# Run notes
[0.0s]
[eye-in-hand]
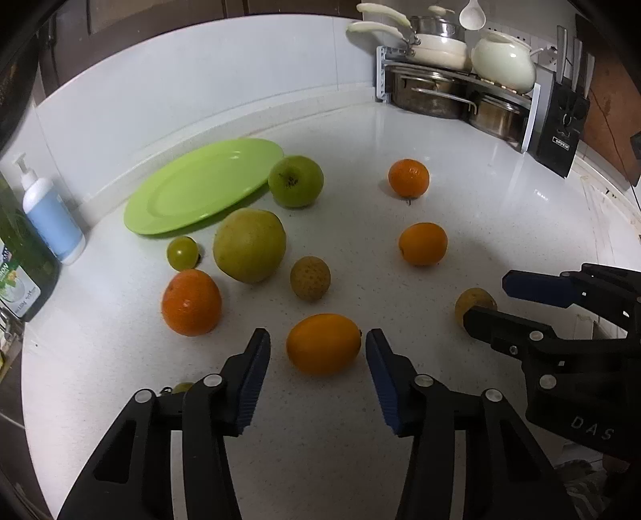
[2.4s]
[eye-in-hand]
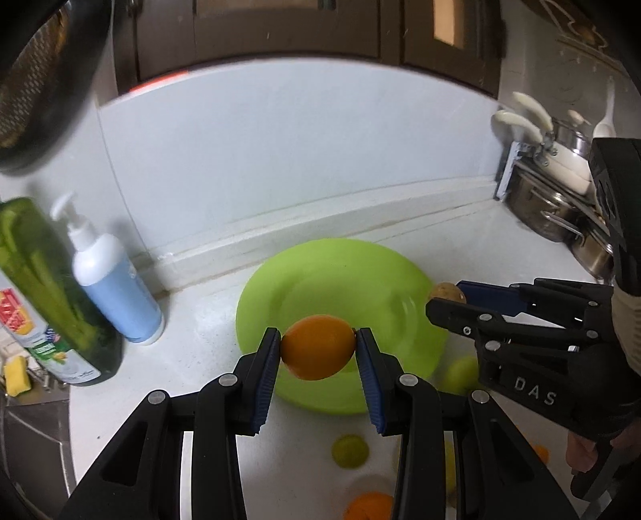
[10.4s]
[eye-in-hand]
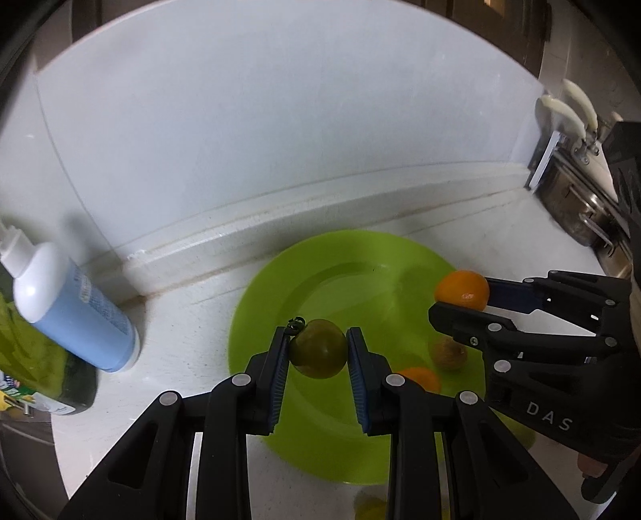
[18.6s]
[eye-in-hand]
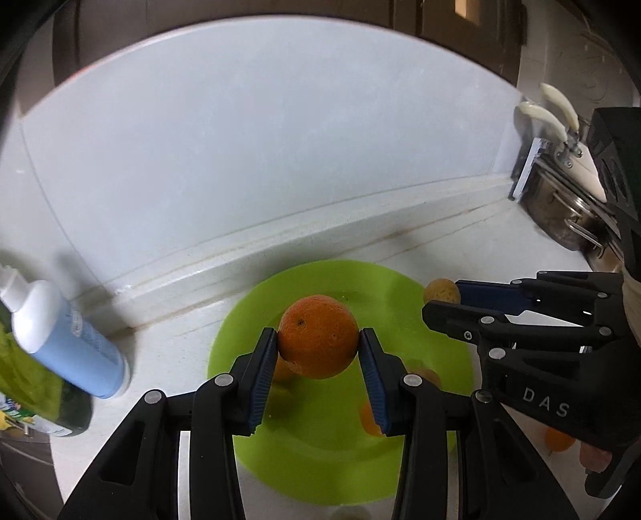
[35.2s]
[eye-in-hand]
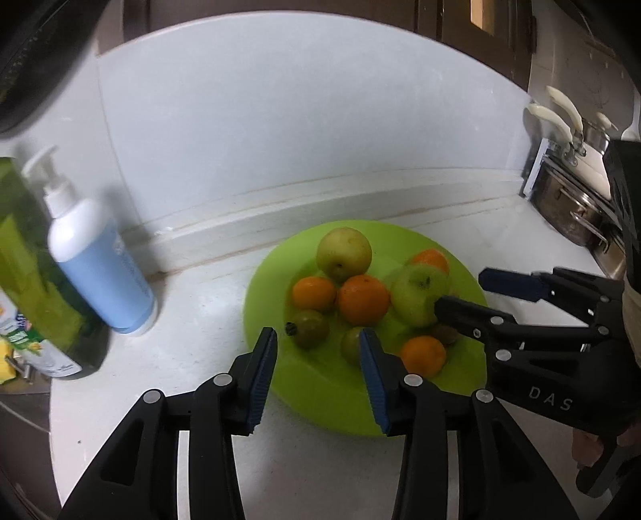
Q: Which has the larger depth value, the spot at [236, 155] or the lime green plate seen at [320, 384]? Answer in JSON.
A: {"estimate": "spot at [236, 155]"}
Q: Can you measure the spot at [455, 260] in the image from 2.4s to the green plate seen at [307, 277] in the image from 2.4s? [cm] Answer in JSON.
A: {"estimate_cm": 21.8}
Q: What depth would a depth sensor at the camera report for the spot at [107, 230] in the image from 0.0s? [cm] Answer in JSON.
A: {"estimate_cm": 25.2}
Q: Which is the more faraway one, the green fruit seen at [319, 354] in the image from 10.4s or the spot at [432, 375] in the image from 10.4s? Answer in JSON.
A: {"estimate": "spot at [432, 375] in the image from 10.4s"}
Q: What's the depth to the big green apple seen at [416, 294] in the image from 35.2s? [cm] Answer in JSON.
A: {"estimate_cm": 16.2}
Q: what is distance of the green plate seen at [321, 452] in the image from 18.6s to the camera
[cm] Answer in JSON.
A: {"estimate_cm": 14.2}
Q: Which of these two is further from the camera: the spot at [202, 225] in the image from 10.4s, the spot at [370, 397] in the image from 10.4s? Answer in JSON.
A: {"estimate": "spot at [202, 225] in the image from 10.4s"}
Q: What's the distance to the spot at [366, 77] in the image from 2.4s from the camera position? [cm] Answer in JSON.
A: {"estimate_cm": 22.1}
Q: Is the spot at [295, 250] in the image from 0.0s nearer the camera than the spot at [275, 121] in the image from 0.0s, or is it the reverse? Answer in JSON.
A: {"estimate": "spot at [295, 250] in the image from 0.0s"}
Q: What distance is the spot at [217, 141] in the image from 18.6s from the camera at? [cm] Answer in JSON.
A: {"estimate_cm": 15.3}
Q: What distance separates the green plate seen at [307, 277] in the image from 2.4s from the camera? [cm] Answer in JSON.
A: {"estimate_cm": 29.1}
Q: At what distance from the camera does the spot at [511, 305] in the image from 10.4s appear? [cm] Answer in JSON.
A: {"estimate_cm": 11.7}
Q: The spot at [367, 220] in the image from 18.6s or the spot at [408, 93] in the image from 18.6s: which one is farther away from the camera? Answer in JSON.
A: {"estimate": "spot at [367, 220] in the image from 18.6s"}
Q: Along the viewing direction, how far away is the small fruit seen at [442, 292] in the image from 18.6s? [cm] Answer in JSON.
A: {"estimate_cm": 13.7}
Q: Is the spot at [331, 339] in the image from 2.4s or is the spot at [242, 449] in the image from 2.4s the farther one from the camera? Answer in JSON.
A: {"estimate": "spot at [242, 449] in the image from 2.4s"}
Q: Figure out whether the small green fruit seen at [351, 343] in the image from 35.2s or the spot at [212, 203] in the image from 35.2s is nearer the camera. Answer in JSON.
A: {"estimate": "small green fruit seen at [351, 343] in the image from 35.2s"}
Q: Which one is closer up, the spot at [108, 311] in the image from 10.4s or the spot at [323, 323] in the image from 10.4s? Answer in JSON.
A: {"estimate": "spot at [323, 323] in the image from 10.4s"}
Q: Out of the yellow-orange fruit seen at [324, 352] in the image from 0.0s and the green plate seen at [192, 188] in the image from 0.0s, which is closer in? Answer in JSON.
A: {"estimate": "yellow-orange fruit"}
